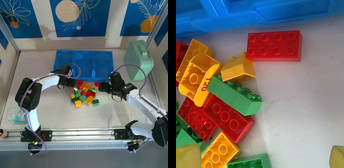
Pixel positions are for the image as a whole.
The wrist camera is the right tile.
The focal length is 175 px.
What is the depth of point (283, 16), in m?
0.186
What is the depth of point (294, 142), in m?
0.205
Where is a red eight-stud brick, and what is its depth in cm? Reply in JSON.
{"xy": [274, 45], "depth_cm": 19.8}
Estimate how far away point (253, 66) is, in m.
0.227
